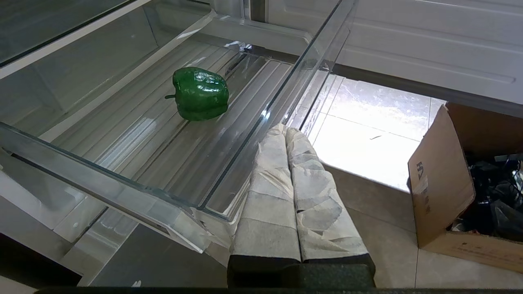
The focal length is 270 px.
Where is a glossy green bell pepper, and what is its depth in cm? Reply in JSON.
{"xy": [200, 94], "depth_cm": 39.1}
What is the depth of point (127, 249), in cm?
38.4
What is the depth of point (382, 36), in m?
0.503
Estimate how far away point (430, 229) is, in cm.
109.6
